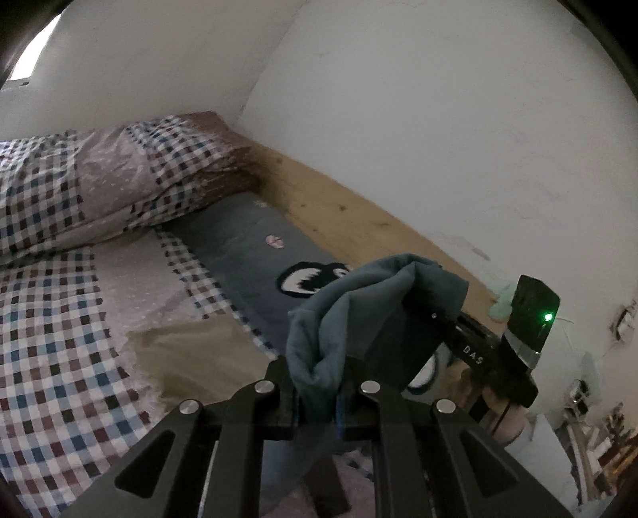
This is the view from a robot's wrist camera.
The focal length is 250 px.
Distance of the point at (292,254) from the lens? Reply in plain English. Close to 70.4 centimeters.
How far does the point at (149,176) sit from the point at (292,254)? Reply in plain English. Somewhere around 48.8 centimeters.
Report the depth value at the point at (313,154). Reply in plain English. Its depth is about 87.6 centimeters.
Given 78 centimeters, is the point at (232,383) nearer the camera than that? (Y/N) Y.
